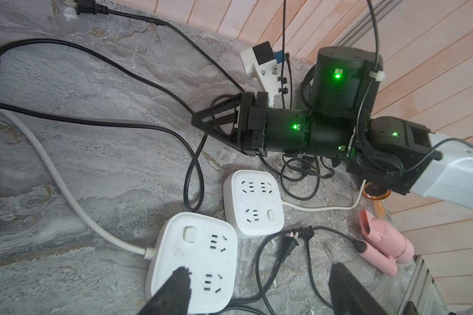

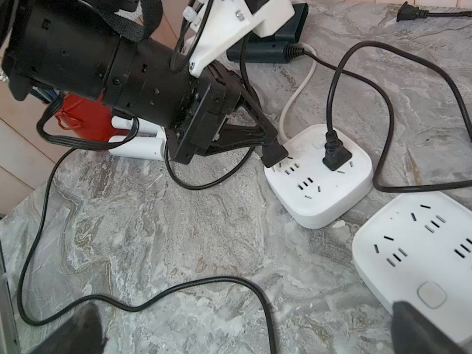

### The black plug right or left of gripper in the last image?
right

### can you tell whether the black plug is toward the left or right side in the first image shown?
left

